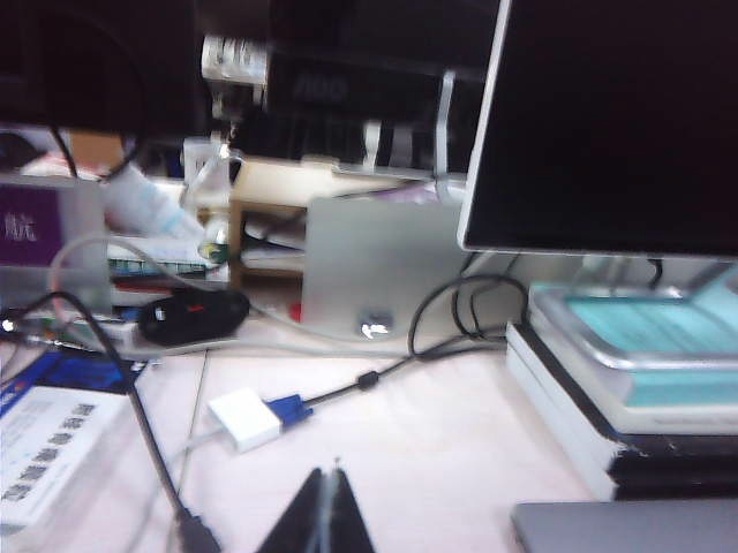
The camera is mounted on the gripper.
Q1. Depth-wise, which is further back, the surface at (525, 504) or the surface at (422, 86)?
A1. Seen from the camera, of the surface at (525, 504) and the surface at (422, 86) the further one is the surface at (422, 86).

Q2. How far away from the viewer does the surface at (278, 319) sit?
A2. The depth at the surface at (278, 319) is 600 mm.

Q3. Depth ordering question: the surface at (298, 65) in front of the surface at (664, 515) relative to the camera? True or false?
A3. False.

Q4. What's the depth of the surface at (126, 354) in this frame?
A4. Along the camera's viewing axis, the surface at (126, 354) is 494 mm out.

